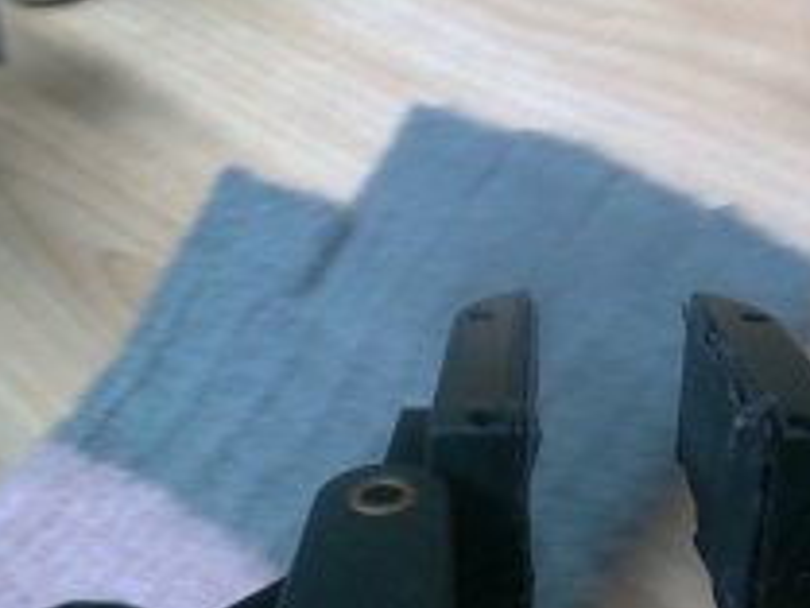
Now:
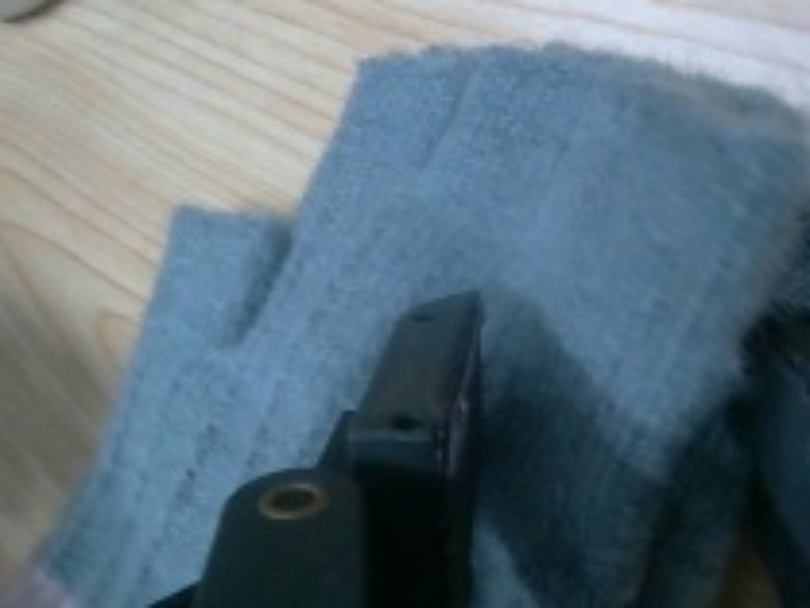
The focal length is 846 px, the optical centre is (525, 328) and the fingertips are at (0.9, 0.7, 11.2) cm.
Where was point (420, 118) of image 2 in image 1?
[469, 161]
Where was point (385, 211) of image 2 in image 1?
[443, 221]
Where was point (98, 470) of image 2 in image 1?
[129, 374]
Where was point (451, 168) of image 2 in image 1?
[498, 201]
